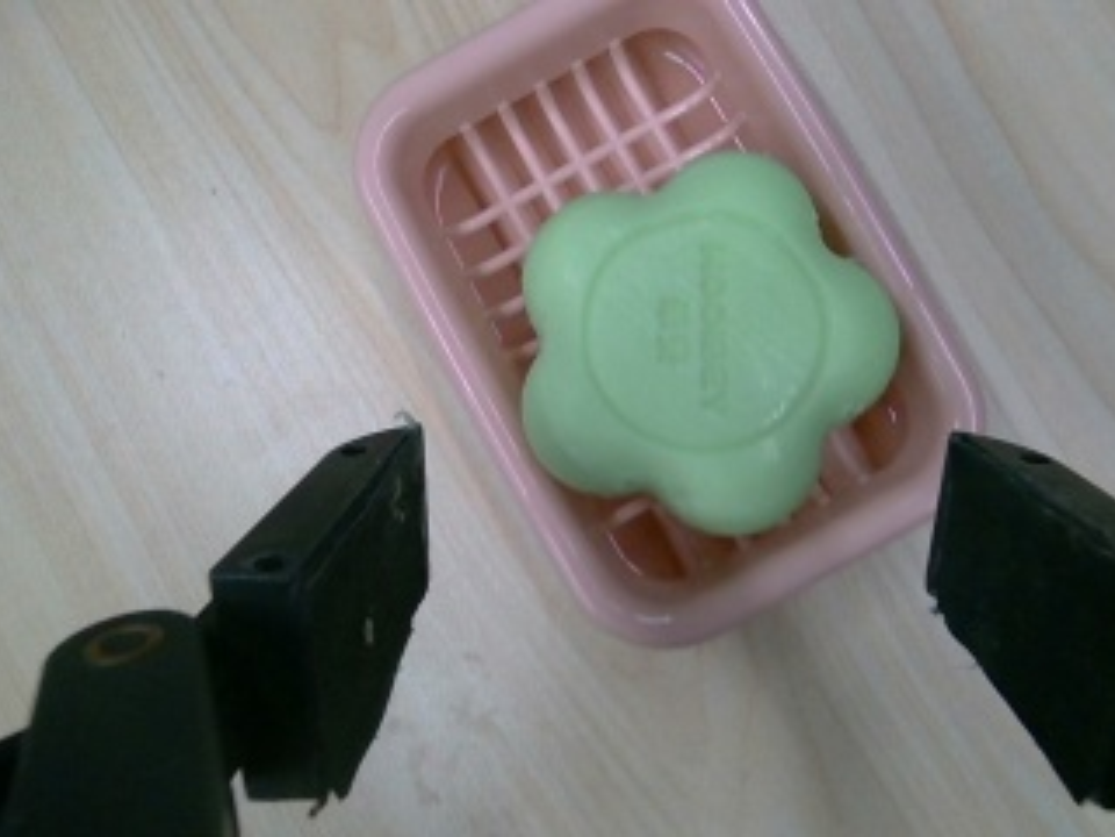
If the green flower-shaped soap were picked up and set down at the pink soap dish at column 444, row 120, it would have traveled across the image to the left.
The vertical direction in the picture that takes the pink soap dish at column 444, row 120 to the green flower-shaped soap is down.
